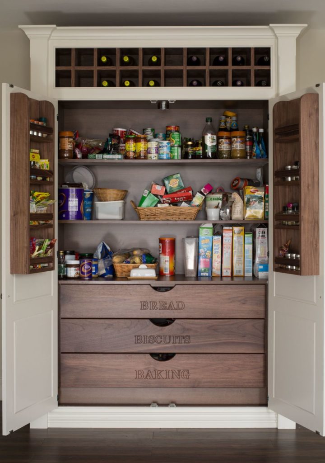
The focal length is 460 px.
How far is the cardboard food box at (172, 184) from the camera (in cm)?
322.9
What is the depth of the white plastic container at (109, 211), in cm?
310.2
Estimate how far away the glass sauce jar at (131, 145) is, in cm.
305.7
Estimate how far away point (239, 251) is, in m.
3.098
